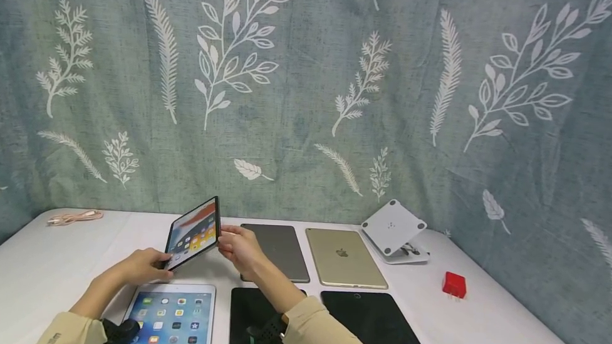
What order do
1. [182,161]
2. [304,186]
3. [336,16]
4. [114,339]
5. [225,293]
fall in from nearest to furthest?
[114,339], [225,293], [336,16], [182,161], [304,186]

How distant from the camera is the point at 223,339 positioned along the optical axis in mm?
452

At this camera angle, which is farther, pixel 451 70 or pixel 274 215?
pixel 274 215

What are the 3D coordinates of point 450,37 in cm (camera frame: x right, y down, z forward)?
(29.7, -31.1, 67.5)

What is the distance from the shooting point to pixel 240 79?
0.629 m

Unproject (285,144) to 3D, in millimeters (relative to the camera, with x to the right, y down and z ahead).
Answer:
(-48, -71, 721)

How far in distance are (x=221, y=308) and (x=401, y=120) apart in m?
0.574

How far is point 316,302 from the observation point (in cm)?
41.8

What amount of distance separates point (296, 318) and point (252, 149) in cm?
42.1

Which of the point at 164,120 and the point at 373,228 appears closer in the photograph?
the point at 164,120

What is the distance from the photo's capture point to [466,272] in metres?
0.734

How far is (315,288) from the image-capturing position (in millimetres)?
594

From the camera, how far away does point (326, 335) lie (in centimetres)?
37.8

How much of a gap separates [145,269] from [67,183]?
0.389 m

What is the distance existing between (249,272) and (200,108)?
1.224 ft

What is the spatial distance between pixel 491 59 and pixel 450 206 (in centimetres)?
38.7

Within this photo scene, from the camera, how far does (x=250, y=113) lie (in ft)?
2.192

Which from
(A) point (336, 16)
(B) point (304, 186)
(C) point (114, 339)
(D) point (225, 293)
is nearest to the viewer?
(C) point (114, 339)

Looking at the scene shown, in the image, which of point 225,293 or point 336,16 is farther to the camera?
point 336,16

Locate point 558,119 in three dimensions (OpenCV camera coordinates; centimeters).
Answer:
(43.5, -10.4, 60.0)

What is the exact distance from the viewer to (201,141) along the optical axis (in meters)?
0.659

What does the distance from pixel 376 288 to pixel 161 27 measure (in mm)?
682

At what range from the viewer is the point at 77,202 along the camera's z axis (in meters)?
0.690
